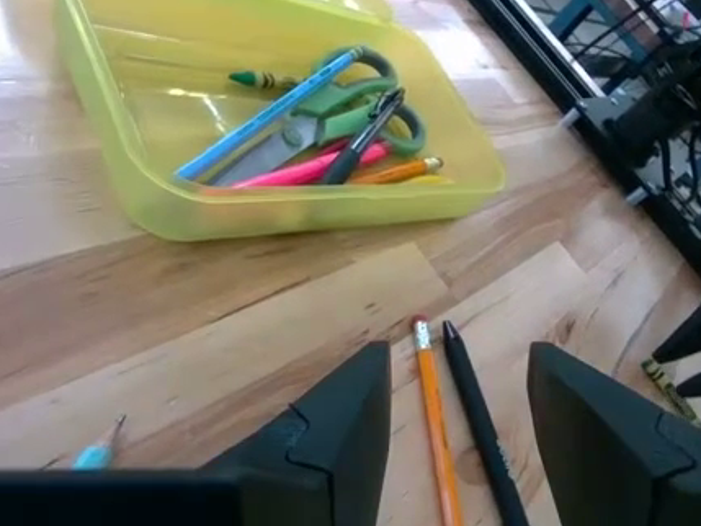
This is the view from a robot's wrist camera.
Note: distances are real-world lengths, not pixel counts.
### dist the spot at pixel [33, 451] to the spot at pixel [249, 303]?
Approximately 3.5 inches.

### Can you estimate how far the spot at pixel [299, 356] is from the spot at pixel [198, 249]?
About 2.4 inches, straight-line.

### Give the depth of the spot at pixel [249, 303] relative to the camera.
Maybe 8.8 inches.

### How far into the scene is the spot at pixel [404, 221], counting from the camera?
About 11.8 inches.

